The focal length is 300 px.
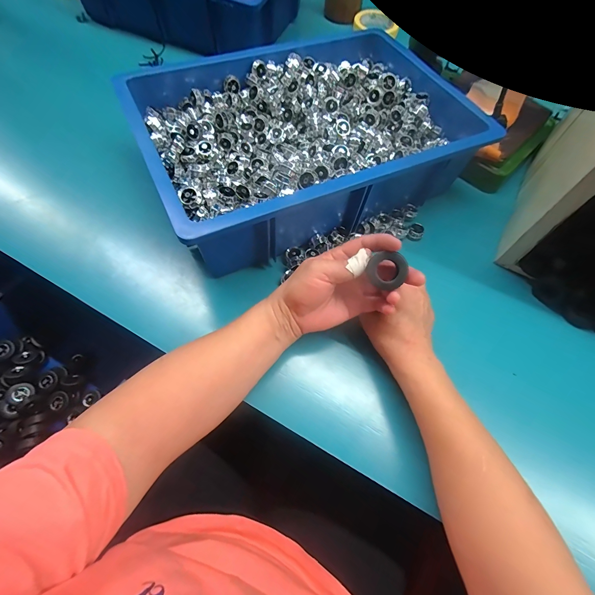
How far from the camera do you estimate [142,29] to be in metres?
0.690

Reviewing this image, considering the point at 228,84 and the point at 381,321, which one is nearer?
the point at 381,321

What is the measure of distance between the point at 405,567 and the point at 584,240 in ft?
1.711

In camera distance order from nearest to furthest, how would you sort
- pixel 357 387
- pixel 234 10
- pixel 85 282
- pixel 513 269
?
pixel 357 387, pixel 85 282, pixel 513 269, pixel 234 10

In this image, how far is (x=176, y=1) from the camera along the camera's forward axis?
0.594m

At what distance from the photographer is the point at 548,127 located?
558mm

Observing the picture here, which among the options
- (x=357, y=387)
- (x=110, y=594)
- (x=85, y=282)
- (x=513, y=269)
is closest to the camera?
(x=110, y=594)

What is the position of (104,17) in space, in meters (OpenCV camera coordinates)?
(-0.440, -0.639, 0.691)

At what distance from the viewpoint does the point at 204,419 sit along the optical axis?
0.291 metres

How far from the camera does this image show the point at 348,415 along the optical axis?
323mm

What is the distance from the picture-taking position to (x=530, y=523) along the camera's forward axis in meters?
0.211

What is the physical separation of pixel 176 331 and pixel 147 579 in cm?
21.5

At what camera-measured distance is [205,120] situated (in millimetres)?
446

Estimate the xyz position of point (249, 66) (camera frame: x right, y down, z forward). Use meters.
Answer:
(-0.074, -0.360, 0.471)

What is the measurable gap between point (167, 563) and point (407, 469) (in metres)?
0.222

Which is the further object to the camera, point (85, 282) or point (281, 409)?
point (85, 282)

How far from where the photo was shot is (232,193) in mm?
363

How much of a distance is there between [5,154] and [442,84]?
1427 mm

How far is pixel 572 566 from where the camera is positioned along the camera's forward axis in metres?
0.198

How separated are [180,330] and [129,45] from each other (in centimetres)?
76.3

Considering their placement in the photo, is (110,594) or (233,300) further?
(233,300)

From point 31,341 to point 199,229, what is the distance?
0.528 m

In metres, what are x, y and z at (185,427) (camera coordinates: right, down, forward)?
(-0.103, 0.120, 0.279)
